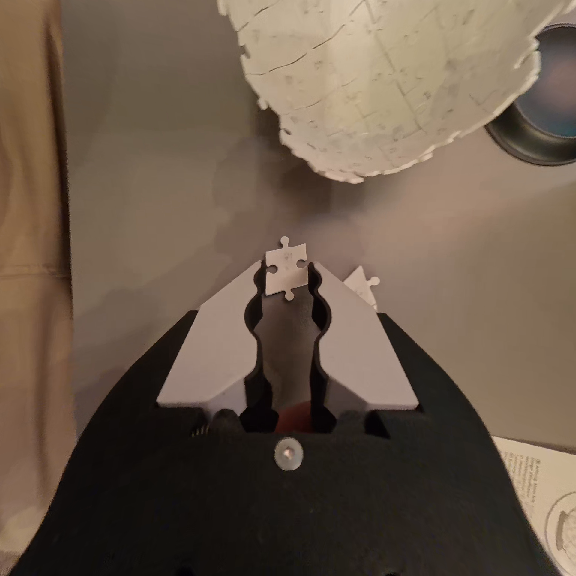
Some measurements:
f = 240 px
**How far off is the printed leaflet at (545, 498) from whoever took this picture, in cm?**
approx. 14.7 centimeters

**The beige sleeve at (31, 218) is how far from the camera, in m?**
approx. 0.167 meters

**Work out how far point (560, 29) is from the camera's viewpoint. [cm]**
approx. 14.8 centimeters

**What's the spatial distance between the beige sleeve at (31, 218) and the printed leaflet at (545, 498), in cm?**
approx. 37.8 centimeters

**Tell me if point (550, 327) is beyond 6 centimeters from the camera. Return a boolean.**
true

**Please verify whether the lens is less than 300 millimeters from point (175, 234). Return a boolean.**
true

